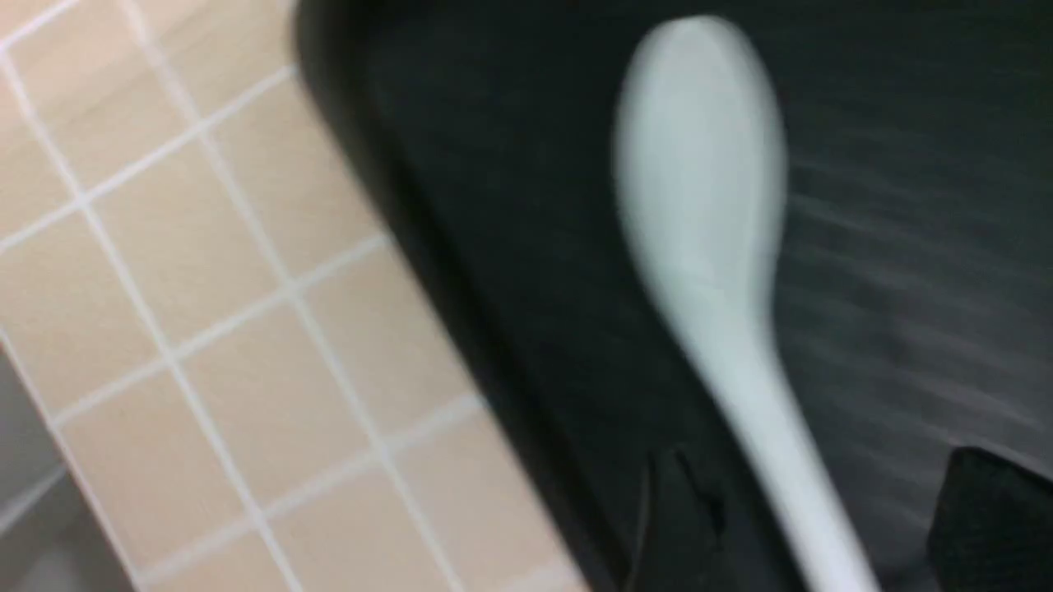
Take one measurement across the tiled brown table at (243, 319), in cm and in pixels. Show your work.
Actual size ≈ 11.4 cm
Edge pixels: (46, 419), (391, 245)
Size in pixels = sqrt((391 - 46)^2 + (419 - 245)^2) = 386 px
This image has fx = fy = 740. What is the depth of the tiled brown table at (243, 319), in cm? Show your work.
Depth = focal length * actual size / size in pixels = 740 * 11.4 / 386 = 21.9 cm
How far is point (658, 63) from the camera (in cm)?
19.8
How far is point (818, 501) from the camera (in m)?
0.197
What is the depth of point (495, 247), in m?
0.204
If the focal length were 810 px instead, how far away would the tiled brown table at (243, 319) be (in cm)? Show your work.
Depth = focal length * actual size / size in pixels = 810 * 11.4 / 386 = 23.9 cm
